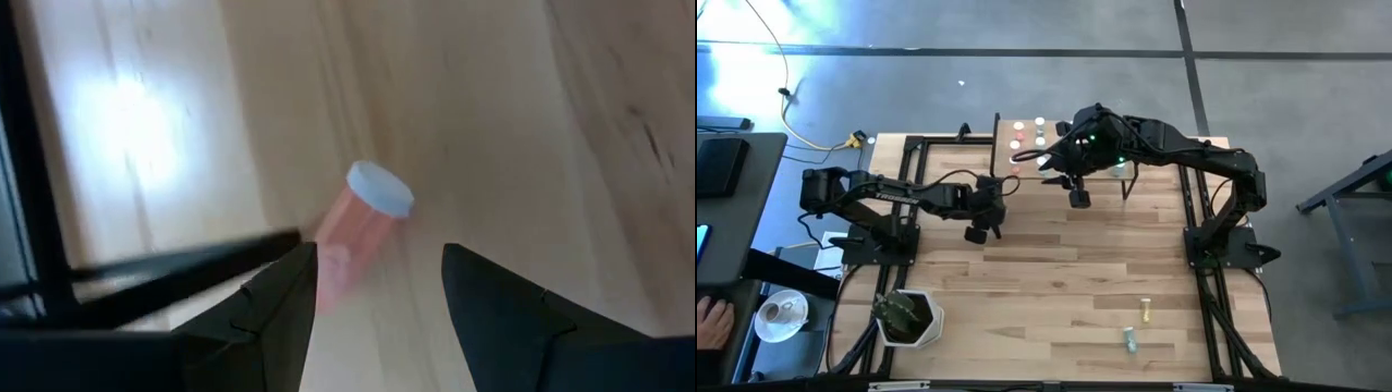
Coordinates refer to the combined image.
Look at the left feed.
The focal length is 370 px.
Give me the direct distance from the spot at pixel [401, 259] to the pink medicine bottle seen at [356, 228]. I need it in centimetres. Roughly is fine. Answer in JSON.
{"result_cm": 2}
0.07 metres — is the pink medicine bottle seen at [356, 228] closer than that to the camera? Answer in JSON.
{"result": false}
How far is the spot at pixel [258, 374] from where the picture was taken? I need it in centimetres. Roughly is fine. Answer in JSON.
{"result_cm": 6}
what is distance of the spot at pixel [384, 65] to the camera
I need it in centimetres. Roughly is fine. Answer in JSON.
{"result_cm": 14}
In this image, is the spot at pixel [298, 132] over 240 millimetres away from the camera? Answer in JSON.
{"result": false}
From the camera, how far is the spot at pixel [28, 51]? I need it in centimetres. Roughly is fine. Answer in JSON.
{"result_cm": 26}
